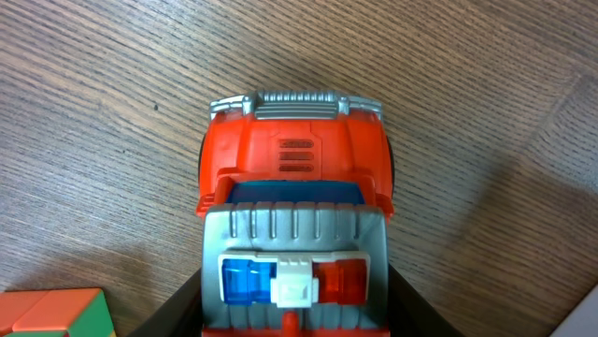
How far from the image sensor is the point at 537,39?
113 mm

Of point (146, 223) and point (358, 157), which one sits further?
point (146, 223)

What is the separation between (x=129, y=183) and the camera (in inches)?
5.04

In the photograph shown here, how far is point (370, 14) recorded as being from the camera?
0.110m

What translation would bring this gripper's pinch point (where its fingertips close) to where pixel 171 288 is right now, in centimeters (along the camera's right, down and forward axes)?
(-6.0, 2.3, 4.9)

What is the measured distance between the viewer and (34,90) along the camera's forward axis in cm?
11.6

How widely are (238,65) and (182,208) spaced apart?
2.55 inches

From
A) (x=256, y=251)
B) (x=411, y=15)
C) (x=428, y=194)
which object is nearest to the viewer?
(x=256, y=251)

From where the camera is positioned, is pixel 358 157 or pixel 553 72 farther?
pixel 553 72

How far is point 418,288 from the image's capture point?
14.6cm

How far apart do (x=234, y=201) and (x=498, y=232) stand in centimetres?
12.5

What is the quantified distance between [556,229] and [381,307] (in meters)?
0.119

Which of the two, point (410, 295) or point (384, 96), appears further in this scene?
point (384, 96)

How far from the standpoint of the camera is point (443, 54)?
11.4 cm

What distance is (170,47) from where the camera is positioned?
11.2 cm

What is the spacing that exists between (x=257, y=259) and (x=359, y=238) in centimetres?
2.4

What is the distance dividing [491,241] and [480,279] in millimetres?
21

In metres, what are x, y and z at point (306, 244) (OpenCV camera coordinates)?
(0.001, 0.017, 0.069)

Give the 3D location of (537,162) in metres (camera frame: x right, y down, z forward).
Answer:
(0.101, -0.003, 0.128)

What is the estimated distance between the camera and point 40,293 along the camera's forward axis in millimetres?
141

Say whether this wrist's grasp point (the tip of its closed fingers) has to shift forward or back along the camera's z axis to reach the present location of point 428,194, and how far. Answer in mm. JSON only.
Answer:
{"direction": "forward", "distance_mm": 36}

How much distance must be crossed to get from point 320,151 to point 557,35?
106mm

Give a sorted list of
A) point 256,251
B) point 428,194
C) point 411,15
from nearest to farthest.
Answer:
point 256,251 < point 411,15 < point 428,194

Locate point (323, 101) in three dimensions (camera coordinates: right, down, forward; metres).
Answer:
(0.007, -0.020, 0.088)

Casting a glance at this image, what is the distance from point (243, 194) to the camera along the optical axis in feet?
0.254

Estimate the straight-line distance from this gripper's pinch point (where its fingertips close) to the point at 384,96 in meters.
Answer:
0.075

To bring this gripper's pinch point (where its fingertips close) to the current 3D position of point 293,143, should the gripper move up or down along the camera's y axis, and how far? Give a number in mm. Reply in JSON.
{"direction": "up", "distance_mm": 41}
